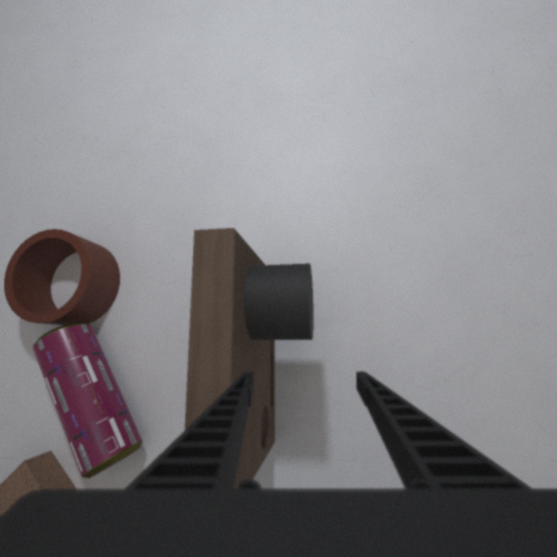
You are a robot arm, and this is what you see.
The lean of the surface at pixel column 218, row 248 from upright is 90°.
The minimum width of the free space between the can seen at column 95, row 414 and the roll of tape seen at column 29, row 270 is 5 millimetres.
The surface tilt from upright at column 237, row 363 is 0°.
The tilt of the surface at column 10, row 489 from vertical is 90°.
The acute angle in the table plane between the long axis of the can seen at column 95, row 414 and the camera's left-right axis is 59°.
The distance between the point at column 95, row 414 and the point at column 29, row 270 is 172 millimetres.
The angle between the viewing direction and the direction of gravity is 14°.
